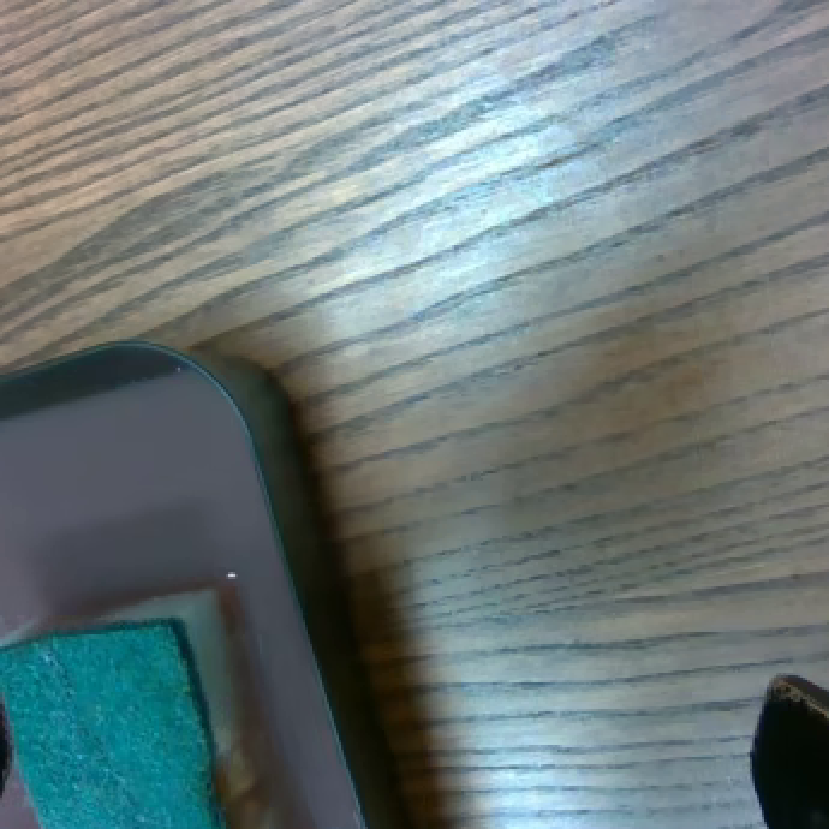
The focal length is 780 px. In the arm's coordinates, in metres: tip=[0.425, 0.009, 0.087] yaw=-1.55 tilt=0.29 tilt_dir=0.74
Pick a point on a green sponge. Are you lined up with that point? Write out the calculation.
Green sponge: pixel (99, 686)
Where the gripper would land: (457, 496)
Error right in the image ~ -0.079 m
Error up in the image ~ -0.041 m
Image right, in the arm's axes = (cos(yaw), sin(yaw)) = (cos(-1.55), sin(-1.55)) = (0.021, -1.000)
Image up, in the arm's axes = (-sin(yaw), cos(yaw)) = (1.000, 0.021)
Move = error right * image right + error up * image up = -0.079 * (0.021, -1.000) + (-0.041) * (1.000, 0.021) = (-0.043, 0.078) m
Goal = tip + move = (0.425, 0.009) + (-0.043, 0.078) = (0.382, 0.087) m
Length of the move = sqrt((-0.043)**2 + 0.078**2) = 0.089 m
Lined up (within 0.02 m)? 0.089 >= 0.02, so no
